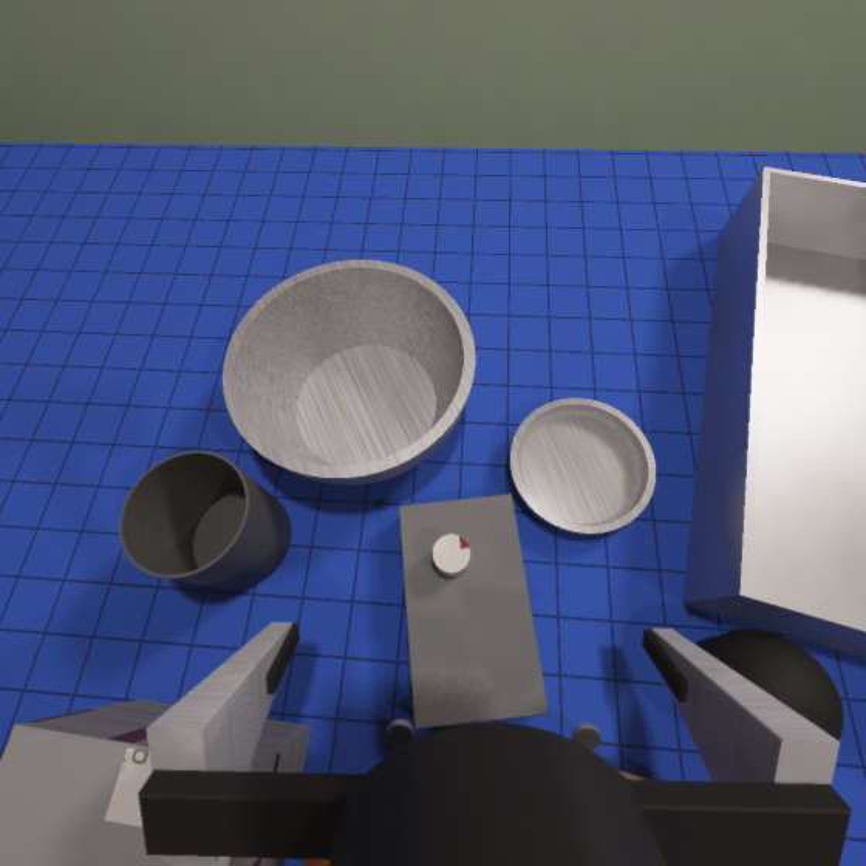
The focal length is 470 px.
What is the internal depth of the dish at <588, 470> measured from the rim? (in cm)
1.0
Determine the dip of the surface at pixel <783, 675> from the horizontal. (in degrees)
23
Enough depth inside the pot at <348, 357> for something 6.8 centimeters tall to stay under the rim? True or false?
false
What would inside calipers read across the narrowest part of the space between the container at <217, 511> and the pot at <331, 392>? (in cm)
0.9
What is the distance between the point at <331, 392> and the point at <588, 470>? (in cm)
13.3
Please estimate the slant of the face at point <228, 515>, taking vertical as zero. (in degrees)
90
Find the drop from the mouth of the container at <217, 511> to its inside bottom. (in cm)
4.9
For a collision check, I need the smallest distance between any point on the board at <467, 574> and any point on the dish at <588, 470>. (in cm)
0.5
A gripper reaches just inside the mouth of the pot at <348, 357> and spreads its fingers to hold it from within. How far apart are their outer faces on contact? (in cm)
9.7
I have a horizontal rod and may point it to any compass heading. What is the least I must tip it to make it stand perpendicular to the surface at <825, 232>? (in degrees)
0
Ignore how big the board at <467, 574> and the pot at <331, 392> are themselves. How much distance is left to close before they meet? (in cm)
1.2
